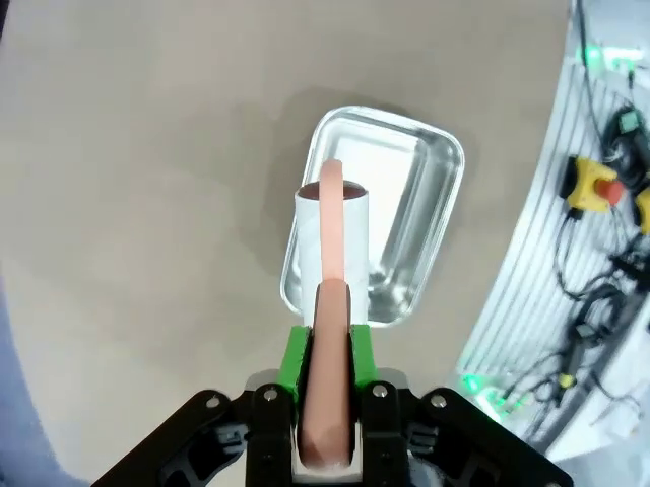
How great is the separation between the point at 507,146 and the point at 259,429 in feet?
1.183

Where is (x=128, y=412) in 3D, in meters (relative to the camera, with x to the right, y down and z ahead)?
(-0.269, 0.226, 0.426)

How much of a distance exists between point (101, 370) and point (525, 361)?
75.8 cm

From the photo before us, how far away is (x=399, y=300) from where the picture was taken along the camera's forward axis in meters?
0.351

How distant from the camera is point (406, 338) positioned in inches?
16.50

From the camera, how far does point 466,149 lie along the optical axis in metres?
0.338

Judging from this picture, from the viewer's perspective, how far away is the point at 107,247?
1.103 ft

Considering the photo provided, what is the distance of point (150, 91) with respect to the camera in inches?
11.24

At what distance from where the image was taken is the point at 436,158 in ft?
1.059

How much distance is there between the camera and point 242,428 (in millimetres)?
99

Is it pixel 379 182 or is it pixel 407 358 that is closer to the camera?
pixel 379 182

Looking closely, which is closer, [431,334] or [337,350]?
[337,350]

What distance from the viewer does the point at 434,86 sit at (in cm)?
31.1

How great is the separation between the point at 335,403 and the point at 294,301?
21.4 cm

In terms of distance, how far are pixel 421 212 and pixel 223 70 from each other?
224 millimetres

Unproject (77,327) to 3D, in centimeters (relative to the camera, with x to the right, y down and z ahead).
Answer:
(-29.4, 9.4, 36.8)

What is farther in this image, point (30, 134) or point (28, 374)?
point (28, 374)
